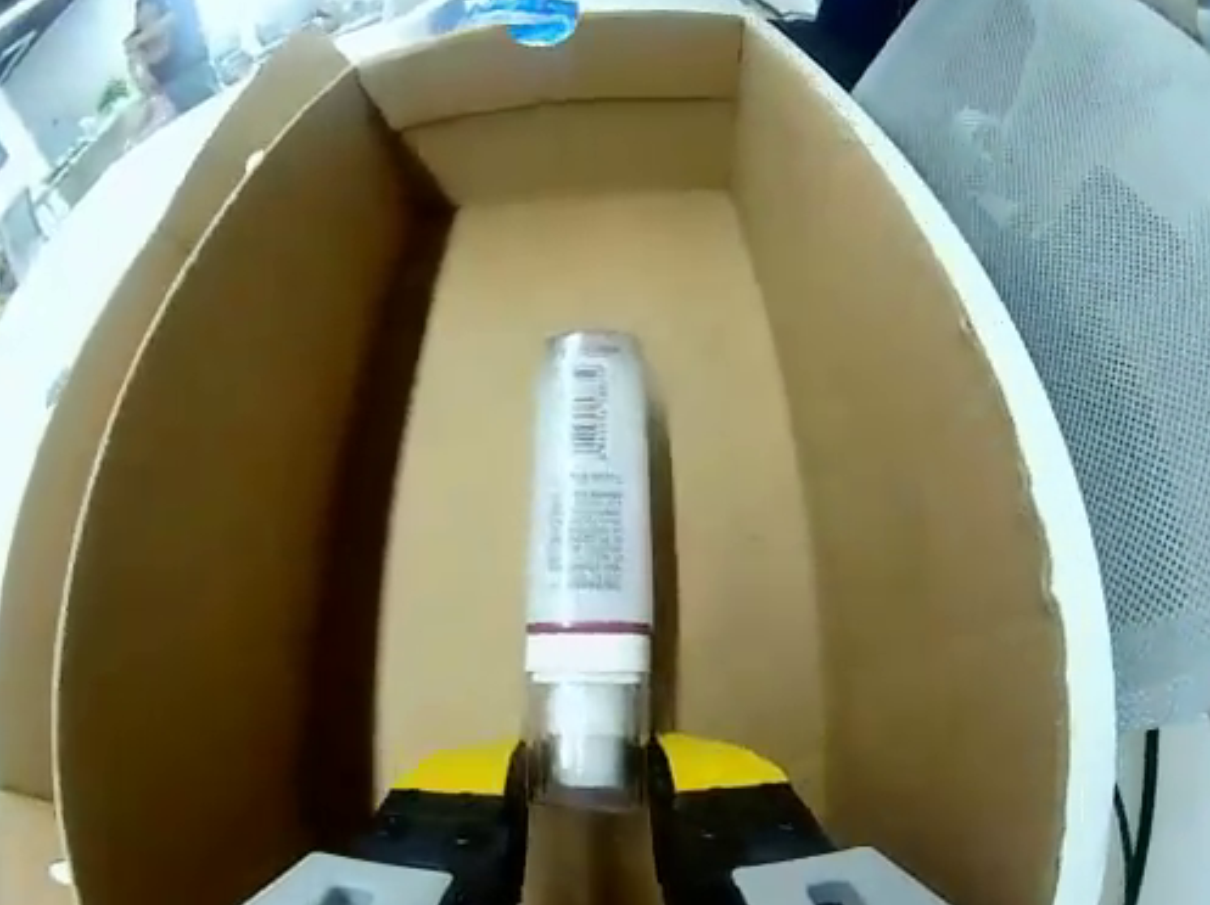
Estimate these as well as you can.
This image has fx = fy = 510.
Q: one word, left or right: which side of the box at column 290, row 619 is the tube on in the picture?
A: right
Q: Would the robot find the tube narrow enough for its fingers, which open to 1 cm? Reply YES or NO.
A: NO
